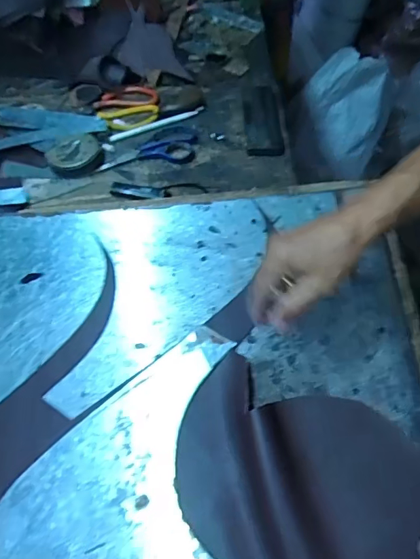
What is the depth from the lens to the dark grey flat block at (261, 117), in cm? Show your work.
Edges: (260, 85), (268, 157)
Real span across the line of sight ≈ 11.5 cm
Span in pixels = √((268 - 260)² + (157 - 85)²) = 72 px
Focal length ≈ 440 px
Distance from the camera = focal length × real span / span in pixels = 440 × 11.5 / 72 = 70.3 cm
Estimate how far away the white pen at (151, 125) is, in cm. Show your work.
Edges: (107, 140), (203, 110)
Real span across the line of sight ≈ 16.1 cm
Span in pixels = √((203 - 107)² + (140 - 110)²) = 101 px
Distance from the camera = focal length × real span / span in pixels = 440 × 16.1 / 101 = 70.1 cm
